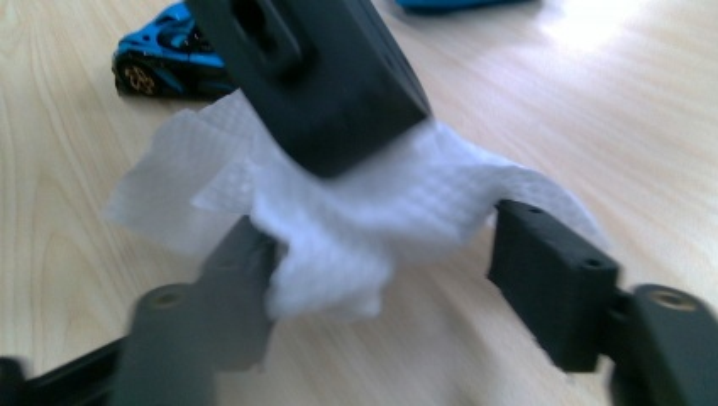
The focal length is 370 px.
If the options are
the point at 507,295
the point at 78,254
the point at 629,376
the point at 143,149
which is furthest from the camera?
the point at 143,149

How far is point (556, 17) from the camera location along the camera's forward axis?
0.808 feet

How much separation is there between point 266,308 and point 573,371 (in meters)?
0.065

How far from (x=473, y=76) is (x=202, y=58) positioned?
0.483ft

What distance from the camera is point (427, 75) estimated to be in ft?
0.694

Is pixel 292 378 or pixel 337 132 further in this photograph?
pixel 292 378

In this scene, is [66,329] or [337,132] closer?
[337,132]

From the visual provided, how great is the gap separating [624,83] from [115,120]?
0.911 feet

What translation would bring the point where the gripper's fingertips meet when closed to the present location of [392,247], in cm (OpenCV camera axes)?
(0.0, 0.5, -1.6)

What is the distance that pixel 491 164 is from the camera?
0.097 metres

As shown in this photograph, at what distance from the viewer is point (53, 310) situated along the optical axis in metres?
0.133

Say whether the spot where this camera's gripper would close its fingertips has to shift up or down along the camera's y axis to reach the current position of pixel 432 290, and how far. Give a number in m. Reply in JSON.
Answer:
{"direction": "down", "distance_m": 0.025}

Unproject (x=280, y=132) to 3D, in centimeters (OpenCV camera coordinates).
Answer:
(-1.7, -1.5, 8.1)

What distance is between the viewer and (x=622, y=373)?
0.064 metres

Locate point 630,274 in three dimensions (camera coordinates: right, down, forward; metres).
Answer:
(0.098, 0.026, 0.131)

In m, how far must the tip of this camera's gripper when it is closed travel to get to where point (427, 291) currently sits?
0.035

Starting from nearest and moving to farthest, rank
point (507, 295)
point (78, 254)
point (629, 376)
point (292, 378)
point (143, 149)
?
1. point (629, 376)
2. point (507, 295)
3. point (292, 378)
4. point (78, 254)
5. point (143, 149)

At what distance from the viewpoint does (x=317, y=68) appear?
0.229ft

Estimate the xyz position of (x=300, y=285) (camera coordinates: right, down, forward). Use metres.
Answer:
(-0.013, 0.019, 0.084)

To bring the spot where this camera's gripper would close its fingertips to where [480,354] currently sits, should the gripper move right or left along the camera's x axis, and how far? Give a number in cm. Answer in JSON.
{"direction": "right", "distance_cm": 3.0}

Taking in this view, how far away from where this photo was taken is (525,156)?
0.169m

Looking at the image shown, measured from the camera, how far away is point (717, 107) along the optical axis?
18.5 cm

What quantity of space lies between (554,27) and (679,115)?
96 millimetres

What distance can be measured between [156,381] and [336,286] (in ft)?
0.148

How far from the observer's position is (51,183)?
172mm

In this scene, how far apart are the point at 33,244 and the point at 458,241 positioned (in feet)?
0.557

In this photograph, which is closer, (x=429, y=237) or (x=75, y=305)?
(x=429, y=237)
